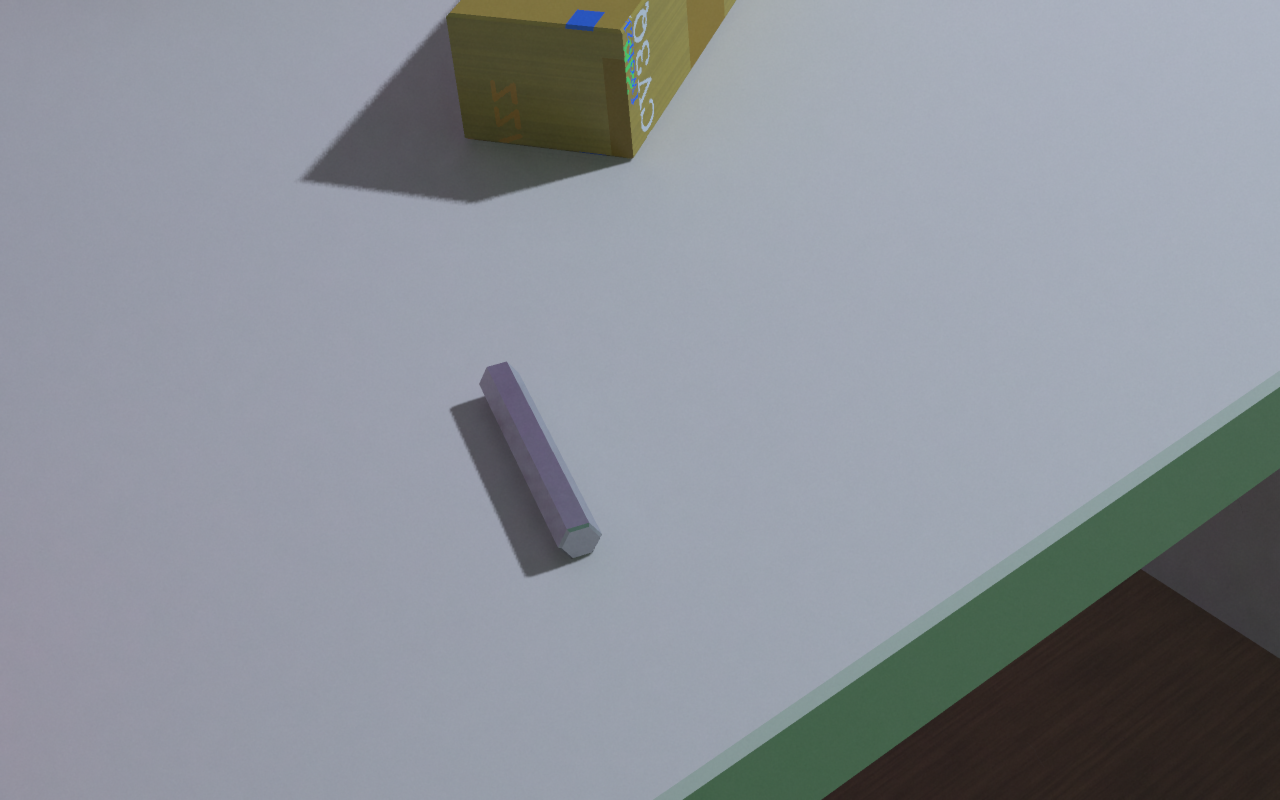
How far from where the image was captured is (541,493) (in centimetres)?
36.2

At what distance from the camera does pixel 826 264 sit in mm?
427

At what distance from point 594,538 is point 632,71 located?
0.150 meters

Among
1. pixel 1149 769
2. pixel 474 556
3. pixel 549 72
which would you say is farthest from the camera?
pixel 1149 769

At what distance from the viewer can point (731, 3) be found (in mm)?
528

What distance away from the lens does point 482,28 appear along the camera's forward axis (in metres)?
0.459

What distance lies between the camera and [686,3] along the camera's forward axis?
489mm

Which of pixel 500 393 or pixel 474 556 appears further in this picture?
pixel 500 393

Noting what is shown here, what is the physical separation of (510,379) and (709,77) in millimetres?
146

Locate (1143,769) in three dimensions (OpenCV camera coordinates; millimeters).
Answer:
(326, 239, 1192)

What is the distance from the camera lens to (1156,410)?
377 mm

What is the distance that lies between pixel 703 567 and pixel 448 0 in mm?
257

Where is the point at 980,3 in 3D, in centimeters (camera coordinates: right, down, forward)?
(9.6, -11.2, 52.1)

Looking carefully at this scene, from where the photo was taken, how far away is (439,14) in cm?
54.1

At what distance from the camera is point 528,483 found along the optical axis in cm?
36.8

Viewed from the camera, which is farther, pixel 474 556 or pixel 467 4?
pixel 467 4

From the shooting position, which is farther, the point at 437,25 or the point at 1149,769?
the point at 1149,769

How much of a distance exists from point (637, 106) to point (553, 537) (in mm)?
150

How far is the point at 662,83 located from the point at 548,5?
3.9 centimetres

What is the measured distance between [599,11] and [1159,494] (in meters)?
0.183

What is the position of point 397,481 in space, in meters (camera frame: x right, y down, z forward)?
(-0.050, 0.017, 0.378)

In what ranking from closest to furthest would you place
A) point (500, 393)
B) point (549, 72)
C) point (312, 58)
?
point (500, 393), point (549, 72), point (312, 58)

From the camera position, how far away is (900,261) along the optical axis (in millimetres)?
425
